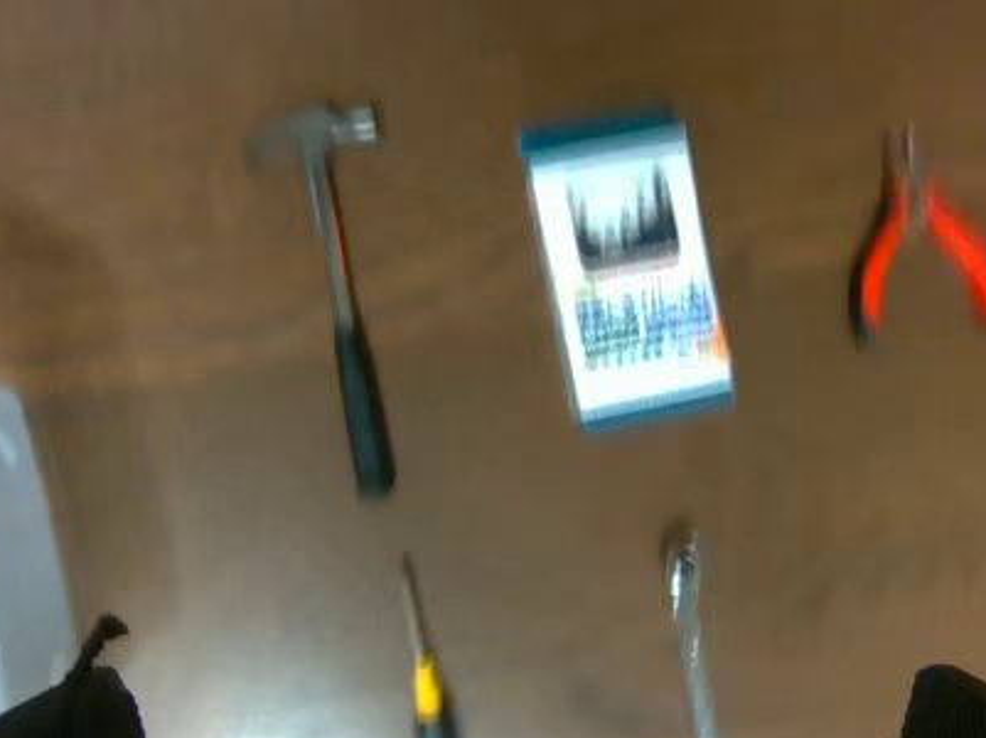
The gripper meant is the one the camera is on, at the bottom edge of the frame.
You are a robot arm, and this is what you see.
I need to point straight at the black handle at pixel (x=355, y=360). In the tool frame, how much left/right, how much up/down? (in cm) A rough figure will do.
left by 8 centimetres and down by 5 centimetres
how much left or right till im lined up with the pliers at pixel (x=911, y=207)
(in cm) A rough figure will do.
right by 20 centimetres
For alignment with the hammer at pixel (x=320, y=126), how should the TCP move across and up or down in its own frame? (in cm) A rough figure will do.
left by 9 centimetres and up by 5 centimetres
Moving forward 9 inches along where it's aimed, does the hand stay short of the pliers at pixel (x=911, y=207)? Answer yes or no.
yes
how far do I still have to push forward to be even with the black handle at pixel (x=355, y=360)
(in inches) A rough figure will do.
around 11 inches
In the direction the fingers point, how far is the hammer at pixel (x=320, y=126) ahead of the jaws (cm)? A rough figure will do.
around 33 centimetres
